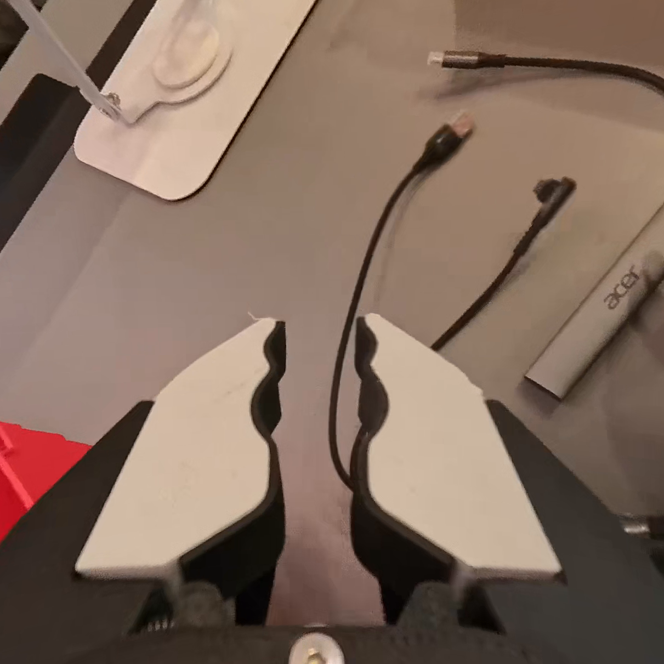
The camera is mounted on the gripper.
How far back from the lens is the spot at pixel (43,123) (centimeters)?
Roughly 43.3 centimeters.
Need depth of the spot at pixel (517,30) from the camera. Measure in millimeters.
About 288 millimeters from the camera.
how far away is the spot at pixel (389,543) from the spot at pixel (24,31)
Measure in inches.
~101.4 inches
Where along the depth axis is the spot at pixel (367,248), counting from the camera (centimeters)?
27.8 centimeters, roughly.
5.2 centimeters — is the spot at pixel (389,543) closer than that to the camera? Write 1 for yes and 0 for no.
0
